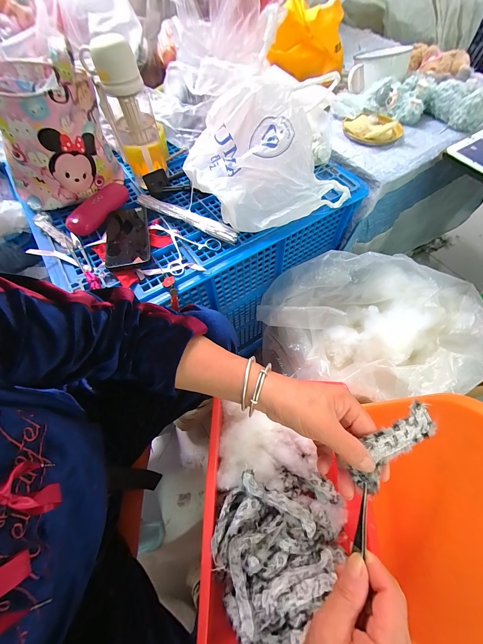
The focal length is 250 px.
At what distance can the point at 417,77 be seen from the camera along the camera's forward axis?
64.9 cm

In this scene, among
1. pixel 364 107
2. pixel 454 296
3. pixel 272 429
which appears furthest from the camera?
pixel 364 107

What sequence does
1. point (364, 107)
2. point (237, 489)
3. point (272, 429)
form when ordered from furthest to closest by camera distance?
1. point (364, 107)
2. point (272, 429)
3. point (237, 489)

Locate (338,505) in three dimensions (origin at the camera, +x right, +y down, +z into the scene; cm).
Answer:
(16.0, 30.3, 41.7)

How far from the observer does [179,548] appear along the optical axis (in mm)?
674

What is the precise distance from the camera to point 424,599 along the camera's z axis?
0.338m

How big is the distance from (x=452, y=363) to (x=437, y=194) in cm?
56.7

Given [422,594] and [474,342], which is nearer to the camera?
[422,594]

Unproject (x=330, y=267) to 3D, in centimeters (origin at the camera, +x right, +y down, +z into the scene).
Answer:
(18.2, -11.1, 51.8)

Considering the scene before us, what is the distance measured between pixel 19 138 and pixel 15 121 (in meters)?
0.028

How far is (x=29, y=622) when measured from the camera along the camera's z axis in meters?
0.216

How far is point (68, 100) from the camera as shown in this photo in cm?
42.2

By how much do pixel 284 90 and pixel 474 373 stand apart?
0.610 metres

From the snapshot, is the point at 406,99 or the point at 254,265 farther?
the point at 406,99

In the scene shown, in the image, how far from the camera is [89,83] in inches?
17.38

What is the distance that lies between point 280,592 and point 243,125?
71.2 centimetres

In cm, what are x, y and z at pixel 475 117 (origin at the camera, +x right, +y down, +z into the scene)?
(55.5, -48.6, 59.8)

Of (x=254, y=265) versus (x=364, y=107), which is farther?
(x=364, y=107)

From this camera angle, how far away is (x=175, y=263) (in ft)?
1.531

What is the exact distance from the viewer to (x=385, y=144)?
2.018ft

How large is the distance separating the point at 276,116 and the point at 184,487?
904 mm

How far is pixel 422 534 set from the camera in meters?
0.353

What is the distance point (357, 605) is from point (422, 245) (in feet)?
4.053
